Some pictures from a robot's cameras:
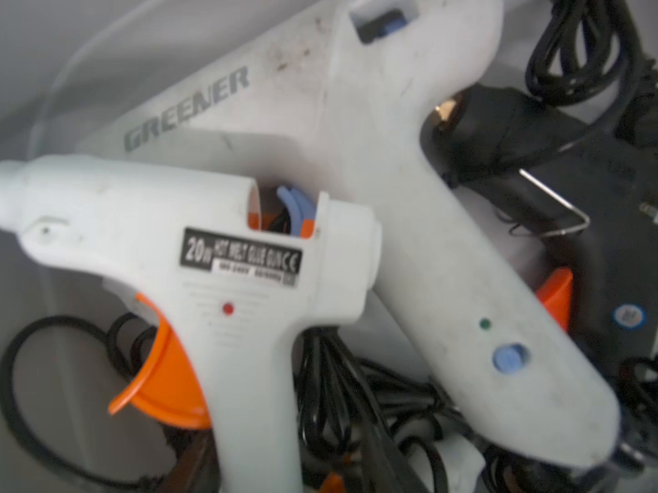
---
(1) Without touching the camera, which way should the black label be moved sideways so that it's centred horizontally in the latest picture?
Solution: right
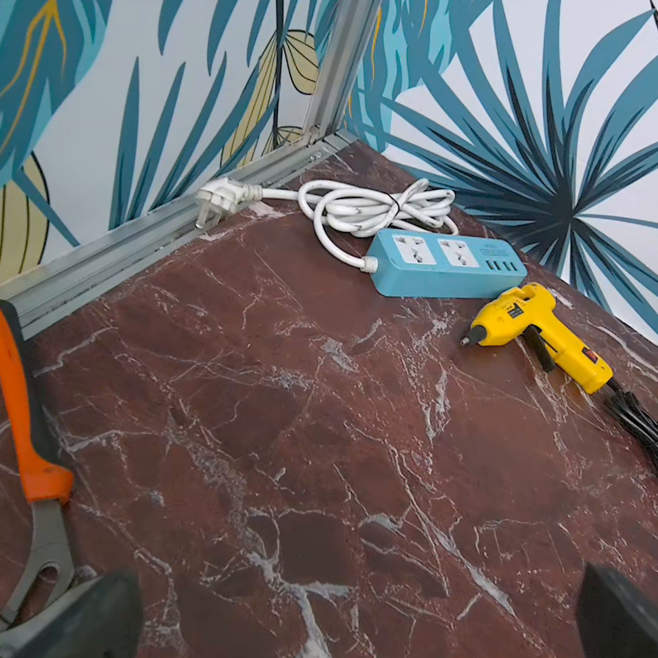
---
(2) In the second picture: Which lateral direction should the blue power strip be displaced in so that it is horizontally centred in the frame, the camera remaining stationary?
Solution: left
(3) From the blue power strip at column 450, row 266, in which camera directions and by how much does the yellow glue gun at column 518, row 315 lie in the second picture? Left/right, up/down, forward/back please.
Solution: right 6.0 centimetres / down 4.1 centimetres / back 0.4 centimetres
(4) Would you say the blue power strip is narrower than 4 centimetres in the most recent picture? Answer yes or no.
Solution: no
